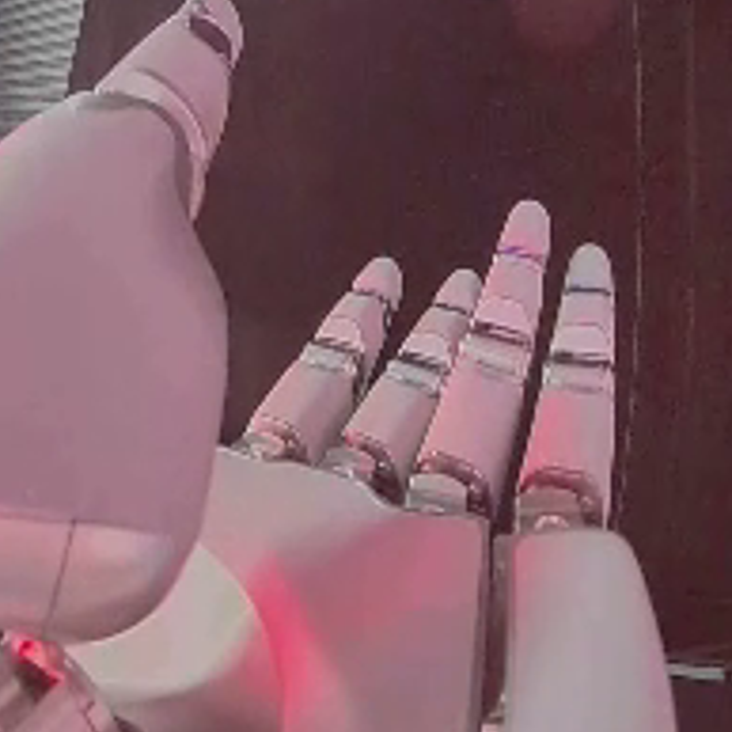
[INFO] depth excess of the point at (248,218) over the point at (661,362) (centimeters): 15.3
[INFO] the point at (639,324) z distance from camera (centimeters): 61.7
[INFO] measured depth of the point at (415,100) (centimeters): 65.9
[INFO] 3D distance between the point at (396,176) and the point at (639,324) (centimeters): 35.2
